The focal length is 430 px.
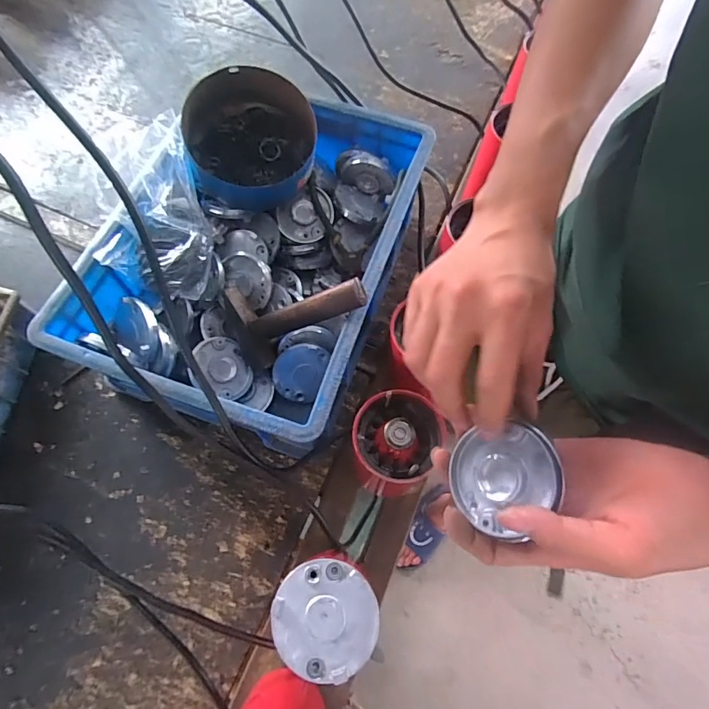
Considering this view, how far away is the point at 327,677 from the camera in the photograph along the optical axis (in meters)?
0.29

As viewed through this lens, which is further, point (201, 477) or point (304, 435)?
point (201, 477)

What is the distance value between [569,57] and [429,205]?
0.36 meters

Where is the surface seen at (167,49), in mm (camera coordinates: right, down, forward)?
(-342, -555, 770)

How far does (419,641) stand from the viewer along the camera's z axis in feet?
3.69

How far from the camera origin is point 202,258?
1.481 feet

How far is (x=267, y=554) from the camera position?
0.47 metres

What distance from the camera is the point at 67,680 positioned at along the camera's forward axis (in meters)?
0.42

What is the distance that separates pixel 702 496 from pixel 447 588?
109.5 cm

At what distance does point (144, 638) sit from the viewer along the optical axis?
43.6 centimetres

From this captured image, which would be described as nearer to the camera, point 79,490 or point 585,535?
point 585,535

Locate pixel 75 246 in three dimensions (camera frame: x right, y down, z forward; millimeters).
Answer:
(-407, -157, 607)

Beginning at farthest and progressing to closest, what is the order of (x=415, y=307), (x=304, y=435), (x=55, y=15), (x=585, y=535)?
(x=55, y=15), (x=304, y=435), (x=415, y=307), (x=585, y=535)

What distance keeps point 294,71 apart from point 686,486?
881 mm

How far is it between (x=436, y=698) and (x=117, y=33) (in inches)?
64.13

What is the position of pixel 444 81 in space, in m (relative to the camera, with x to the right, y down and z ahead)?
(0.156, -0.478, 0.764)

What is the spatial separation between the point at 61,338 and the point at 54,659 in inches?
12.98

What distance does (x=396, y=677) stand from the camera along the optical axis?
3.595ft

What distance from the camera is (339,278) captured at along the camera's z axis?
21.51 inches

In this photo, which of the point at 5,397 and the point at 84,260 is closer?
the point at 84,260

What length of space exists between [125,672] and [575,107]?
0.63m

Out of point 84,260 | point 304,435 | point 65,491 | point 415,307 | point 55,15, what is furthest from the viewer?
point 55,15

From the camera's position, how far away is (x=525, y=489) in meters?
0.27
